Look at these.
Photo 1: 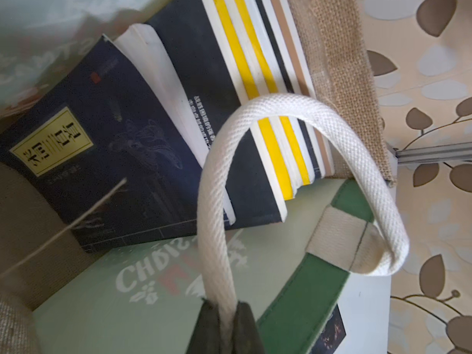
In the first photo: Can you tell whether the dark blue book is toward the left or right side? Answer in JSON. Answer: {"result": "left"}
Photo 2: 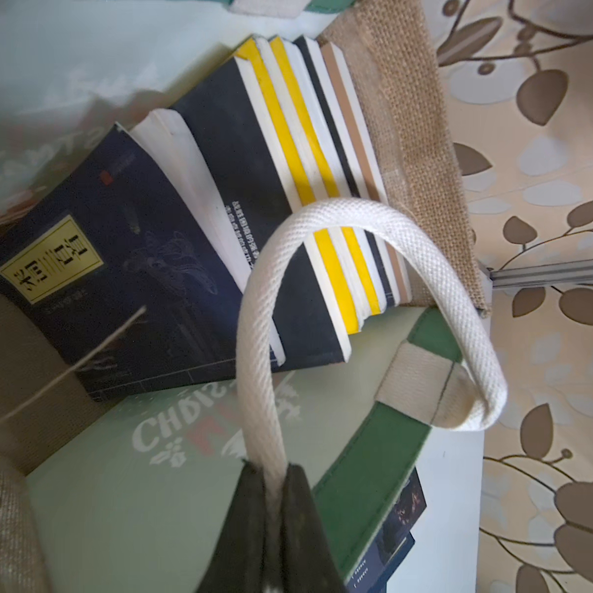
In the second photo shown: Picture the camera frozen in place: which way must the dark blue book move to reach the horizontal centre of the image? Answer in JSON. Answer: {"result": "right"}
